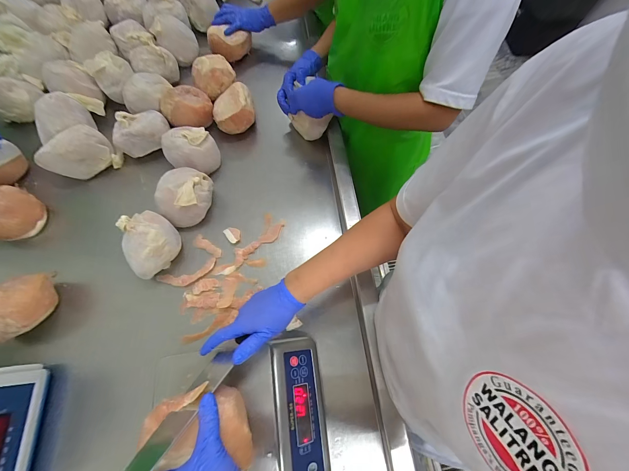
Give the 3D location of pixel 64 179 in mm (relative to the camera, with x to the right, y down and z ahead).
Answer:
(-672, -151, 720)

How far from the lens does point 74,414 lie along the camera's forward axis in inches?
21.60

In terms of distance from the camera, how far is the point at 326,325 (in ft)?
1.82

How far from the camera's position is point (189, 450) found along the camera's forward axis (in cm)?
31.2

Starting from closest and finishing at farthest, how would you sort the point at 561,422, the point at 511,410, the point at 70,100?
1. the point at 561,422
2. the point at 511,410
3. the point at 70,100

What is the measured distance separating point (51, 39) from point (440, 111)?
114.5 cm

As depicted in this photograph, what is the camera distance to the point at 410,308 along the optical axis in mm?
324

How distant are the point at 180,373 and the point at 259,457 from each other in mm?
175

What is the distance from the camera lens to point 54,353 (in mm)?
587

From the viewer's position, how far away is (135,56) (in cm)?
81.7

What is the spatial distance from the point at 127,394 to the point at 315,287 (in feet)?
1.80

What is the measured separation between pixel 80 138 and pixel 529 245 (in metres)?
0.91

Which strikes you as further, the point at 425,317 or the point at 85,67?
the point at 85,67

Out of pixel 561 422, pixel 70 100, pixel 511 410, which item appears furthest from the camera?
pixel 70 100

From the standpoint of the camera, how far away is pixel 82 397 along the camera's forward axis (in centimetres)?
56.6

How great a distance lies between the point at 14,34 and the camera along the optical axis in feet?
2.89

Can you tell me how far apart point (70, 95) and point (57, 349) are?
65.9 centimetres

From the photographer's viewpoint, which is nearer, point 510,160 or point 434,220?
point 510,160

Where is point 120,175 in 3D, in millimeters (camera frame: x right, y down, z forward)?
(-548, -169, 759)

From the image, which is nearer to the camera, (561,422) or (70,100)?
(561,422)

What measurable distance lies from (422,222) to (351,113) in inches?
12.81

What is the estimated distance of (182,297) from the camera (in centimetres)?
59.2

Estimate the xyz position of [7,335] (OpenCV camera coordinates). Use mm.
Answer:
(-585, 191, 510)
